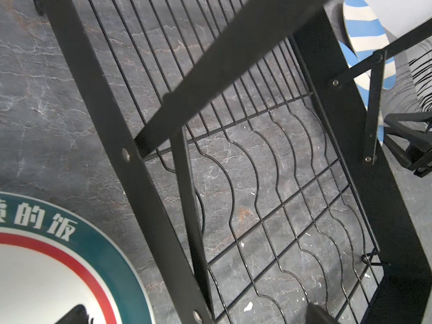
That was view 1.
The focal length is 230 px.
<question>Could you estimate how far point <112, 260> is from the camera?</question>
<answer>Roughly 14.1cm.</answer>
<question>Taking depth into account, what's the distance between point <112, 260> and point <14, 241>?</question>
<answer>Roughly 5.6cm.</answer>
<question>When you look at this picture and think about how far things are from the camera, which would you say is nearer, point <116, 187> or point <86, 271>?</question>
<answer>Point <86, 271>.</answer>
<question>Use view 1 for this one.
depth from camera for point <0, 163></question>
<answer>Roughly 13.8cm.</answer>
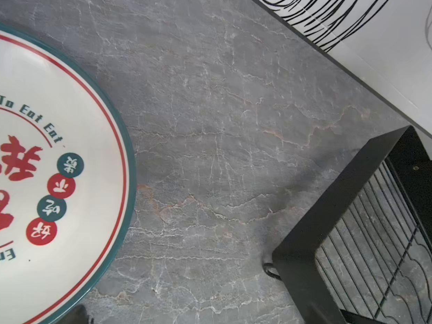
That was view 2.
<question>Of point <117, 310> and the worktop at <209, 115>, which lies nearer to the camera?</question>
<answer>Point <117, 310>.</answer>
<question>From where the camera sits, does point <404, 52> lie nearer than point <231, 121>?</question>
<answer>No.</answer>
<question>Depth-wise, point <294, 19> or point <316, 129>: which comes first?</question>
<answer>Point <316, 129>.</answer>
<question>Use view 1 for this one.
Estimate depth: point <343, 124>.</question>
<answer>Roughly 31.1cm.</answer>
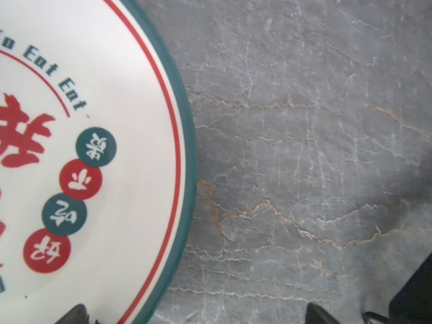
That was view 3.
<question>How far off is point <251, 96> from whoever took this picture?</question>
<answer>Roughly 15.9cm.</answer>
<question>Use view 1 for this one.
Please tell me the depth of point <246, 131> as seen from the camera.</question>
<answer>Roughly 26.3cm.</answer>
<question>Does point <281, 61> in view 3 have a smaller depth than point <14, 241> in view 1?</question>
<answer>No.</answer>
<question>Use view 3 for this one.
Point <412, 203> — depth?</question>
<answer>Roughly 20.6cm.</answer>
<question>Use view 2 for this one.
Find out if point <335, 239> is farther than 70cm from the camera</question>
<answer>No.</answer>
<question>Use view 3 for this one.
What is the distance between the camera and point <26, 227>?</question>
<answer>Roughly 9.4cm.</answer>
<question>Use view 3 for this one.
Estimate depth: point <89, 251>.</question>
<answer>Roughly 10.0cm.</answer>
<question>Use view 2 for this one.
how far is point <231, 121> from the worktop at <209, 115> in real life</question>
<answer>Roughly 2.9cm.</answer>
